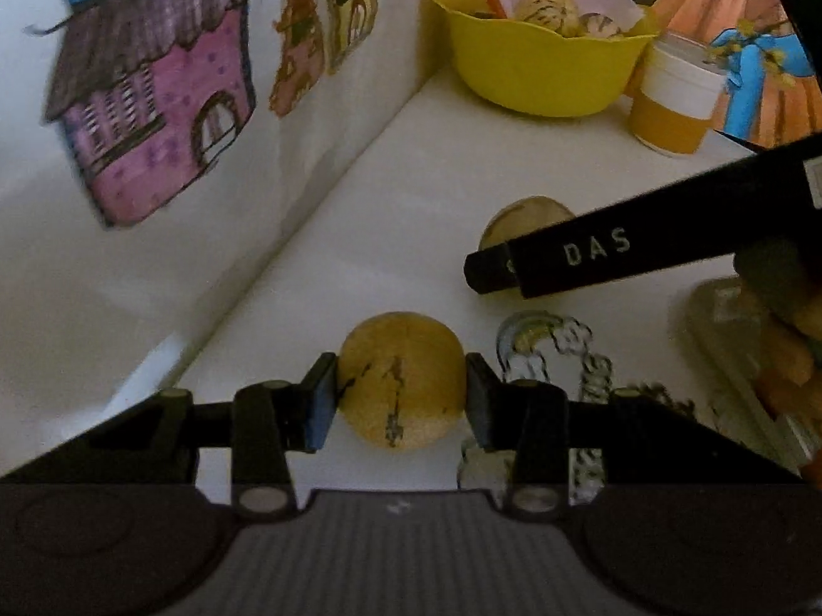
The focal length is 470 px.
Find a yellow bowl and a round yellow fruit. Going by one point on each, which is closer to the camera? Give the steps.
Yellow bowl: pixel (539, 75), depth ≈ 33.4 cm
Round yellow fruit: pixel (400, 379), depth ≈ 13.0 cm
Depths: 13.0 < 33.4
Closer to the camera: round yellow fruit
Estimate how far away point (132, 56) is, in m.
0.101
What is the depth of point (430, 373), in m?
0.131
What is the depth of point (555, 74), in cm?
33.0
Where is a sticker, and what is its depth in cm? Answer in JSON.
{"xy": [546, 350], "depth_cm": 20.0}
